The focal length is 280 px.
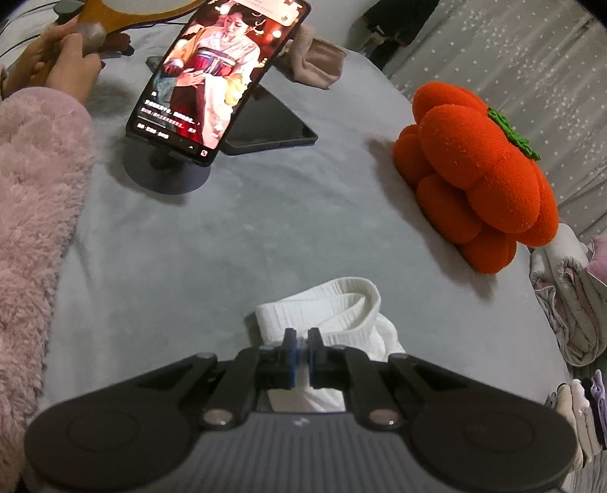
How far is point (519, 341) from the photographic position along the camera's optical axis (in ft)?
1.575

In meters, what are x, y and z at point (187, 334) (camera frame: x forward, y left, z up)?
(0.166, 0.072, -0.042)

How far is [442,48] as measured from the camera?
156.4cm

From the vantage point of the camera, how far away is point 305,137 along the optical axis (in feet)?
1.192

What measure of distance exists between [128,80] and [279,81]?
0.300 meters

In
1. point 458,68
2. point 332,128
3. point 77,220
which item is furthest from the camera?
point 458,68

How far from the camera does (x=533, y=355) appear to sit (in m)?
0.509

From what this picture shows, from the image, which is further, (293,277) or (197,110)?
(293,277)

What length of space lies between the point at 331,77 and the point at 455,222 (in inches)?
17.28

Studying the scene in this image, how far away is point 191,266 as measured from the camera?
0.191 meters

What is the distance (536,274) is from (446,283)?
2.801 feet

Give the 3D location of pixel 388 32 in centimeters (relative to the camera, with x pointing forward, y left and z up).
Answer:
(159.8, -68.7, 187.4)

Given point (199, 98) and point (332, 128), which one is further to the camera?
point (332, 128)

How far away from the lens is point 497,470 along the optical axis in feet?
0.113

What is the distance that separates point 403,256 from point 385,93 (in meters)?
0.934

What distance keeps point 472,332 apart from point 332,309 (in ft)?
0.937

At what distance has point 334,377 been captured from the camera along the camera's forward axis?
9.8 cm

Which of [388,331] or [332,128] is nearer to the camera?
[388,331]

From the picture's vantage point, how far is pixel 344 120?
1.666 feet

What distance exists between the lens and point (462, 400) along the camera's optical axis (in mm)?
61

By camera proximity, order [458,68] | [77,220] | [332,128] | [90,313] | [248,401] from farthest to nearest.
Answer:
[458,68] > [332,128] > [77,220] > [90,313] > [248,401]

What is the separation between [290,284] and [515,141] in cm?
44.0

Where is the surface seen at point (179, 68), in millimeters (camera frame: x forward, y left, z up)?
(156, 90, 146)
